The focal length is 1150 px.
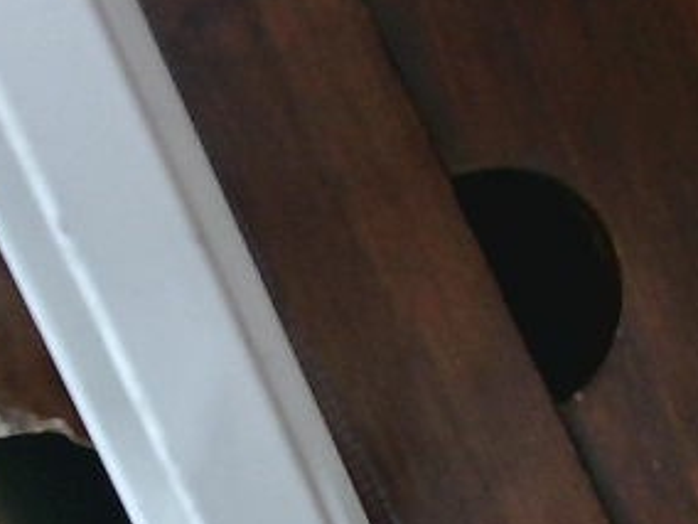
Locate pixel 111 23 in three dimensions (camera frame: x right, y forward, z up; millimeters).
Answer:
(-28, 137, 28)

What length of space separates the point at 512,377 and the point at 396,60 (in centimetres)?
5.1

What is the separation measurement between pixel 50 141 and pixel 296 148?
45 millimetres

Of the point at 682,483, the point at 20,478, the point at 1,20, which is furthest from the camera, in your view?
the point at 682,483

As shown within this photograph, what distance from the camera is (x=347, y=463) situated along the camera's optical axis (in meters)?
0.174

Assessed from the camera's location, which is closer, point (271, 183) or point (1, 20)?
point (1, 20)

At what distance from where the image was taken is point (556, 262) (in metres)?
0.179

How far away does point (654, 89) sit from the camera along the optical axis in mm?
180

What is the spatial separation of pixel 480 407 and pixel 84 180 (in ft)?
0.244

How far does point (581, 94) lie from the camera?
0.178 m

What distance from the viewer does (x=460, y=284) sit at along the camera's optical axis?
0.176m

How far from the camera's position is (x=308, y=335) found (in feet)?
0.563

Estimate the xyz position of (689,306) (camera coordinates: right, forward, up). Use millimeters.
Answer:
(53, 184, -7)

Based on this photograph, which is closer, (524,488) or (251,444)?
(251,444)

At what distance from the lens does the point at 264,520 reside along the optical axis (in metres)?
0.140

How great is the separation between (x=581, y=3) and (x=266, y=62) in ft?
0.157

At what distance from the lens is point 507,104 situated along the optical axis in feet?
0.576

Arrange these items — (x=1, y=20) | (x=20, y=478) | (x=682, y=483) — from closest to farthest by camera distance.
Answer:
(x=1, y=20) → (x=20, y=478) → (x=682, y=483)

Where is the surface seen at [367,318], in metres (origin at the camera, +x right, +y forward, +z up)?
(0.003, 0.173, -0.009)

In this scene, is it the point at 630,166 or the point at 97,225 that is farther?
the point at 630,166

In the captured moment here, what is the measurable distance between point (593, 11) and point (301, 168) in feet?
0.163

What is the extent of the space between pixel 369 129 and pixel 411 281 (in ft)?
0.077

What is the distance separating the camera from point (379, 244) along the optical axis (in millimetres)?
173
